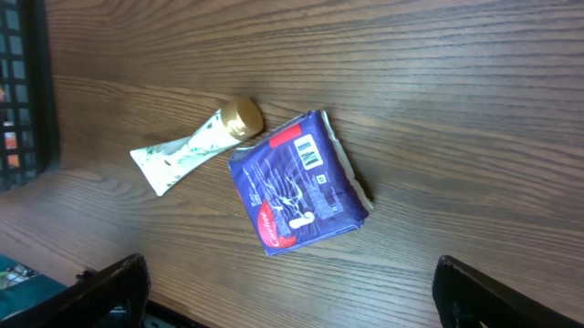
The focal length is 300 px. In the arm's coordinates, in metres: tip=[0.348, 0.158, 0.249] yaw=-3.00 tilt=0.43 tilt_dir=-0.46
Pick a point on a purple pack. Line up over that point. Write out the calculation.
Purple pack: at (307, 203)
Where the gripper would land: (371, 154)
Offset right in the picture: about -0.056 m
Offset up in the picture: about -0.049 m
Picture right, in the arm's axes = (cos(yaw), sin(yaw)) = (cos(-3.00), sin(-3.00)) = (-0.990, -0.141)
Picture up, in the arm's axes = (-sin(yaw), cos(yaw)) = (0.141, -0.990)
Move = offset right * picture right + offset up * picture up = -0.056 * (-0.990, -0.141) + (-0.049) * (0.141, -0.990) = (0.049, 0.056) m
Goal = tip + move = (0.348, 0.158) + (0.049, 0.056) = (0.397, 0.214) m
Length of the move = sqrt(0.049^2 + 0.056^2) = 0.074 m
Lined up to begin with (within 0.02 m)? 0.074 >= 0.02, so no
